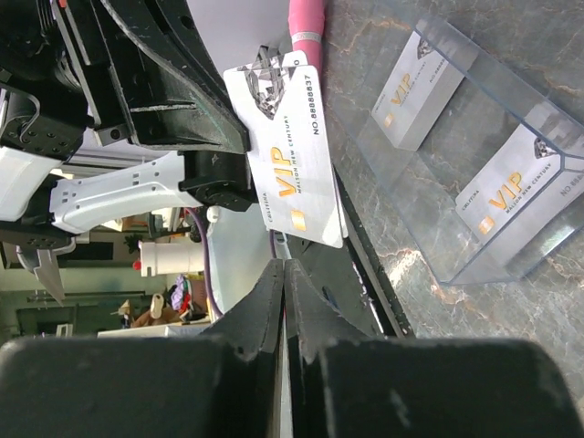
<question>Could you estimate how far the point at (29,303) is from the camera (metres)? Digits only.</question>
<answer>4.731</answer>
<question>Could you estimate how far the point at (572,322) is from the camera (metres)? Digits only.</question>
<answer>0.219</answer>
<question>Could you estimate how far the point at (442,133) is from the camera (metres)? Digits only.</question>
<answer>0.313</answer>
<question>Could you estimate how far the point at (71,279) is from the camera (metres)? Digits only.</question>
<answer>4.886</answer>
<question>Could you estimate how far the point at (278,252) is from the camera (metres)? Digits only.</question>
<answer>0.593</answer>
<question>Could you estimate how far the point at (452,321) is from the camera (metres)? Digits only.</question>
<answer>0.296</answer>
